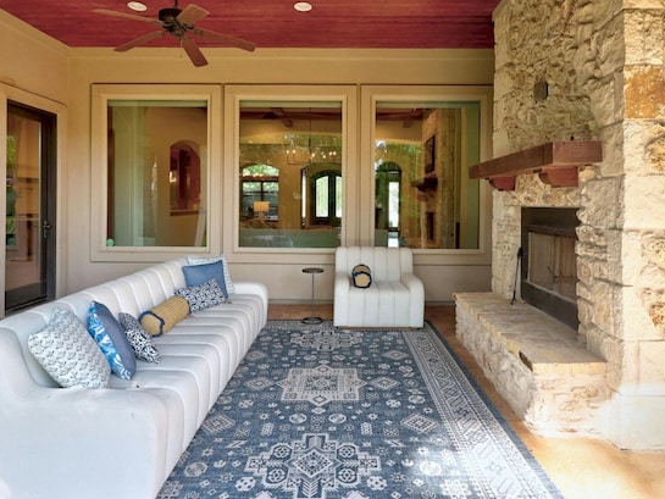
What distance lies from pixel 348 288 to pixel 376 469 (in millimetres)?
2703

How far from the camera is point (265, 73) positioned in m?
6.13

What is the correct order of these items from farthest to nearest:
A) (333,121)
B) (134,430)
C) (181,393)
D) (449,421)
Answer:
1. (333,121)
2. (449,421)
3. (181,393)
4. (134,430)

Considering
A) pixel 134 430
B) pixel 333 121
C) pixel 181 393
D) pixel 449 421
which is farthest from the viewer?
pixel 333 121

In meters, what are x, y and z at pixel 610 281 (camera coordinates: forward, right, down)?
(2.67, 1.53, 0.17)

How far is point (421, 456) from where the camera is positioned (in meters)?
2.44

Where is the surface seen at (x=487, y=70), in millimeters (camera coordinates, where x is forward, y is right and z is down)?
(6151, 1984, -2307)

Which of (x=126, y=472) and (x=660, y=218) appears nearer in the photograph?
(x=126, y=472)

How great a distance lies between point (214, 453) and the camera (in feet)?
7.91

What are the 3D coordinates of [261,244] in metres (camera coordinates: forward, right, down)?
(6.31, -0.96, -0.07)

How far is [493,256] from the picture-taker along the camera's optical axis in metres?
4.75

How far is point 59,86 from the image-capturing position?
230 inches

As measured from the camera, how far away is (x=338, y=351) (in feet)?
13.7

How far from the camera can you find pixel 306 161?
6293 mm

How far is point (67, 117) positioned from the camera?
6.04 metres

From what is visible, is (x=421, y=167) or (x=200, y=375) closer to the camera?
(x=200, y=375)

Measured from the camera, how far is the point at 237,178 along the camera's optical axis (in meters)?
6.24

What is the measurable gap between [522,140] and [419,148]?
2.31 metres

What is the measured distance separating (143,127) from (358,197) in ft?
10.0

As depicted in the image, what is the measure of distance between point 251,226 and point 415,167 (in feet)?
7.59

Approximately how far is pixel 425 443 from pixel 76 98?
6044 millimetres

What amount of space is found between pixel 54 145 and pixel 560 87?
5672mm

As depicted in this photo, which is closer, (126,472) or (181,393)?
(126,472)
